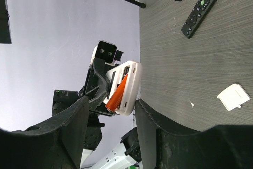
will need to grip the small white square cover at pixel x=234, y=96, how wide is it
[a] 0.05 m [b] 0.07 m
a
Estimate the distance that separates the grey wood-grain table at pixel x=193, y=63 and the orange cylindrical battery at pixel x=118, y=94.
[a] 0.31 m [b] 0.15 m [c] 0.08 m
a
What distance is the grey wood-grain table at pixel x=193, y=63 from the camera at?
[a] 0.38 m [b] 0.18 m
a
How far apart, point to point, are the small white square cover at pixel x=234, y=96 and the slim black remote at pixel x=199, y=17?
[a] 0.29 m [b] 0.46 m [c] 0.18 m [d] 0.12 m
c
